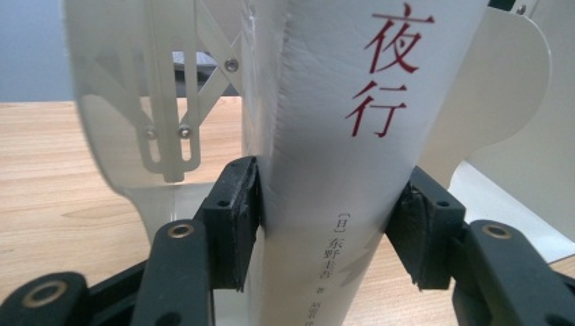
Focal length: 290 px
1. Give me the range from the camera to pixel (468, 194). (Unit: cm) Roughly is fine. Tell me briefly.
It's about 27 centimetres away.
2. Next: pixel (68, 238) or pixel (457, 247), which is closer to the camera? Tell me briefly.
Pixel (457, 247), I think.
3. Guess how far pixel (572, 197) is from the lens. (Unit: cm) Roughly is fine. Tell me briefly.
Maybe 24 centimetres.
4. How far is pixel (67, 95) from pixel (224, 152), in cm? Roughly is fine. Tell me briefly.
Around 134 centimetres.
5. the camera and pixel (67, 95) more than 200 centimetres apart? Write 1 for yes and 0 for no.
0
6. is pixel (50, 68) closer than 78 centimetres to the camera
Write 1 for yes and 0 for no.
0
